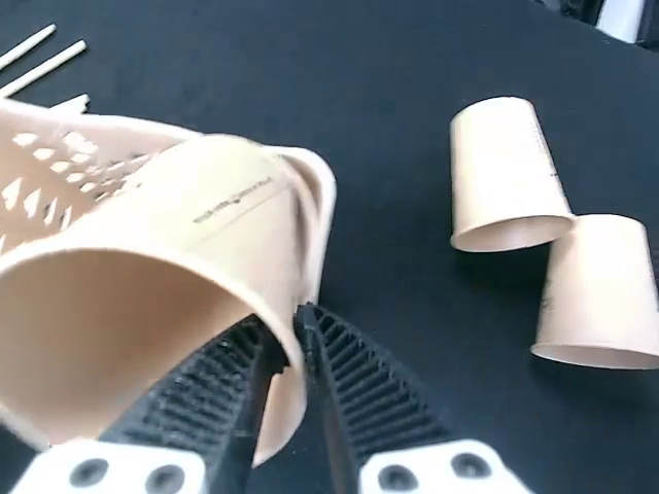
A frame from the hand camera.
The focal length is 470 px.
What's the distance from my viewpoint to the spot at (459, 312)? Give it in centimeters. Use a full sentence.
Measured from the camera, the spot at (459, 312) is 32.8 centimeters away.
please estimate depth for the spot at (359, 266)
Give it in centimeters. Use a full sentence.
Relative to the camera, the spot at (359, 266) sits at a depth of 33.1 centimeters.
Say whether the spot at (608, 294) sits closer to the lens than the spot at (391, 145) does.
yes
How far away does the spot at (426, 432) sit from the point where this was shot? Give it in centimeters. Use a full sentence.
The spot at (426, 432) has a depth from the camera of 8.8 centimeters.
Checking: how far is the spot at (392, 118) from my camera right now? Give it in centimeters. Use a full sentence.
The distance between the lens and the spot at (392, 118) is 35.0 centimeters.
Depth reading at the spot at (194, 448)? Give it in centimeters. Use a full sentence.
The spot at (194, 448) has a depth from the camera of 8.3 centimeters.
